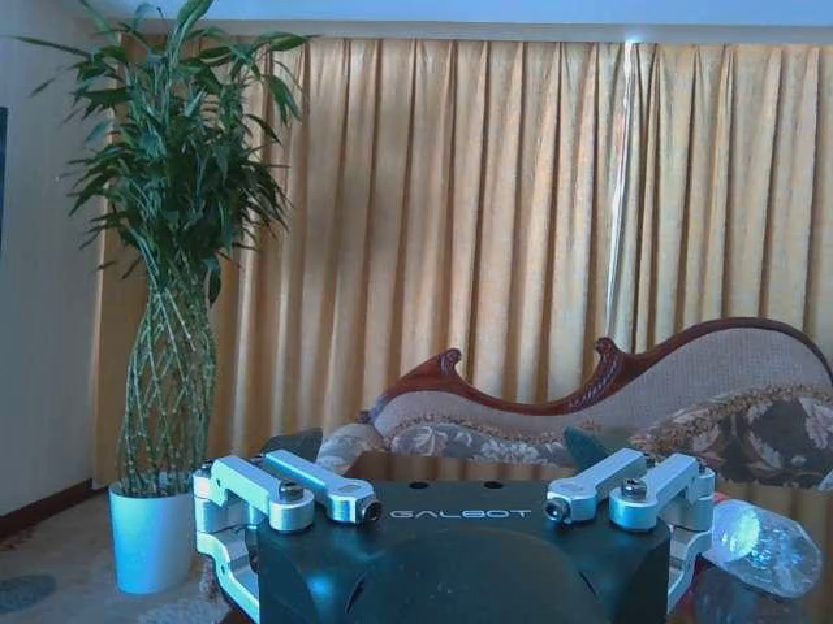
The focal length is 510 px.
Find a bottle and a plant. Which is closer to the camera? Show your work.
Bottle: at (762, 546), depth ≈ 40.8 cm
Plant: at (189, 189), depth ≈ 176.3 cm
Depths: 40.8 < 176.3
Closer: bottle
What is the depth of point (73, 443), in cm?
244.9
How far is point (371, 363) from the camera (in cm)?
250.5
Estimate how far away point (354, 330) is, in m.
2.52
